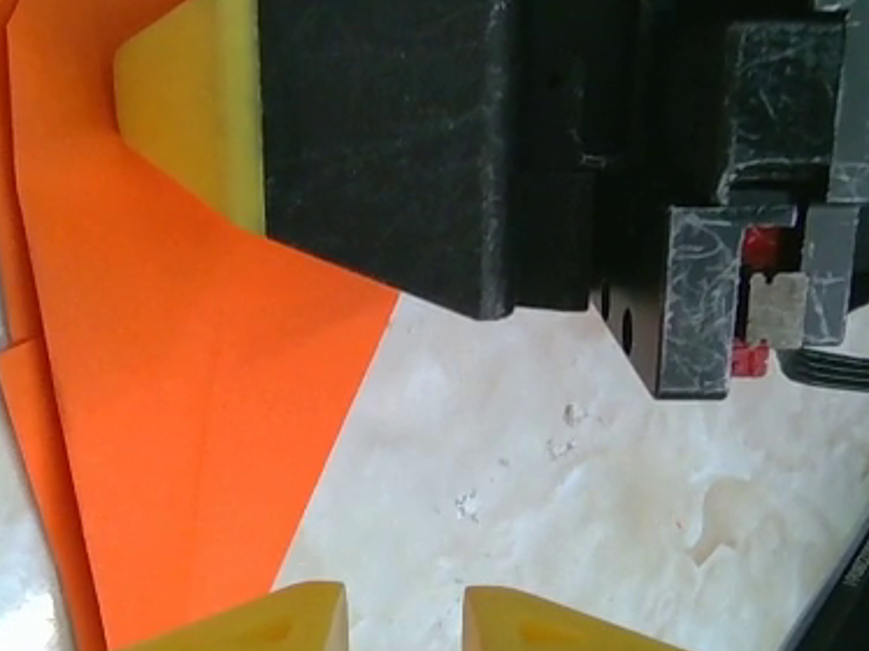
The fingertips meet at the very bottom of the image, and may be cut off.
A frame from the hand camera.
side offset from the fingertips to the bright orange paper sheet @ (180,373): left 3.9 cm
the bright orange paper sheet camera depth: 15.8 cm
